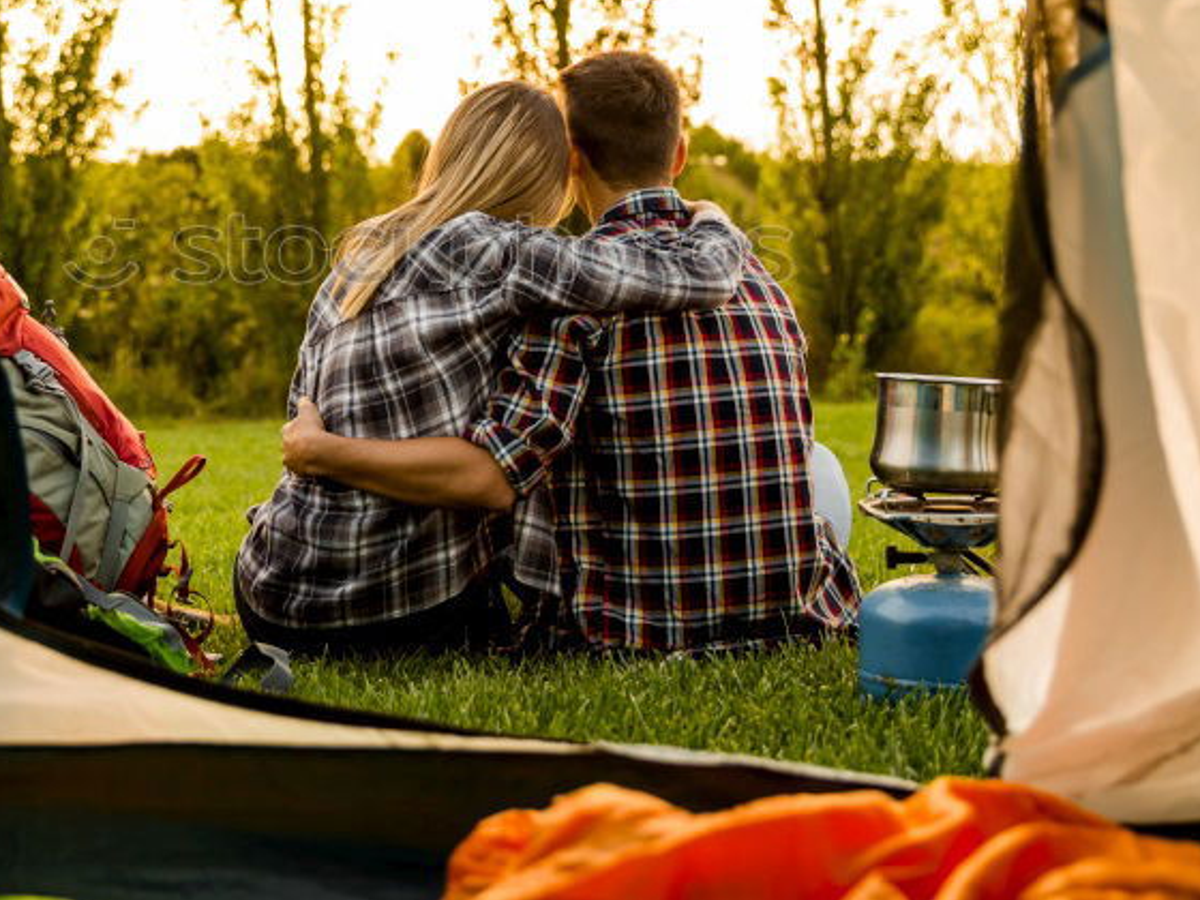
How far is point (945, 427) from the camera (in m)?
2.506
